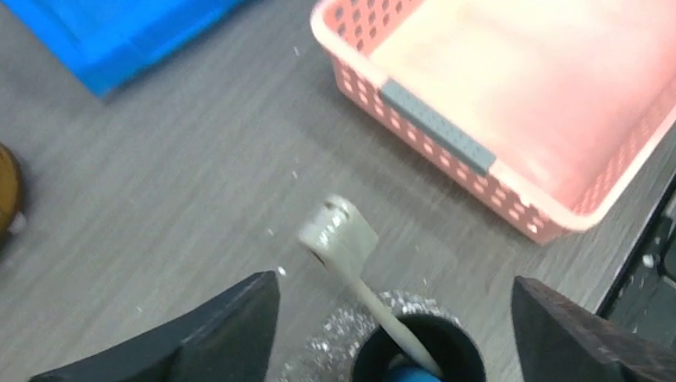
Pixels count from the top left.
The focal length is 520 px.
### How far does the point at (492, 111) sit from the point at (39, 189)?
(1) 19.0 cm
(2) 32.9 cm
2

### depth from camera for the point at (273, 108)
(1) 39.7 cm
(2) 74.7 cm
1

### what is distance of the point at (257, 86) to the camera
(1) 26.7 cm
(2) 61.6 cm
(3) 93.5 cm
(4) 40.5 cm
4

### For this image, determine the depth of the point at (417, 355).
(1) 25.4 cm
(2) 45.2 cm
1

